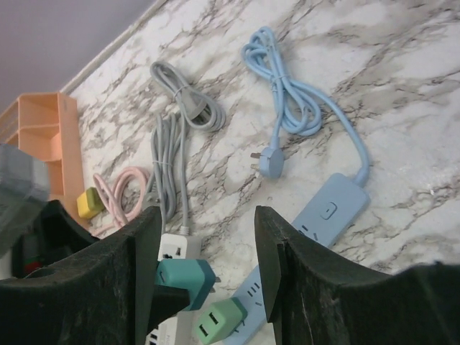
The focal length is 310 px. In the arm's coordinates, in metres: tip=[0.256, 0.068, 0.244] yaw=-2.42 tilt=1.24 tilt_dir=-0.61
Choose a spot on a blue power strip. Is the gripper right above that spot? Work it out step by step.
Blue power strip: at (331, 211)
Where the gripper would land: (335, 241)
Offset right in the picture ≈ 0.007 m
Offset up in the picture ≈ 0.028 m
Picture right, in the arm's axes = (cos(yaw), sin(yaw)) = (cos(-2.42), sin(-2.42)) = (-0.751, -0.661)
Picture up, in the arm's axes = (-sin(yaw), cos(yaw)) = (0.661, -0.751)
Move = offset right × picture right + offset up × picture up = 0.007 × (-0.751, -0.661) + 0.028 × (0.661, -0.751) = (0.013, -0.026) m
New position = tip + move = (0.256, 0.068) + (0.013, -0.026) = (0.269, 0.042) m
Distance to move = √(0.013² + (-0.026)²) = 0.029 m
Lined up (within 0.02 m)? 0.029 ≥ 0.02, so no
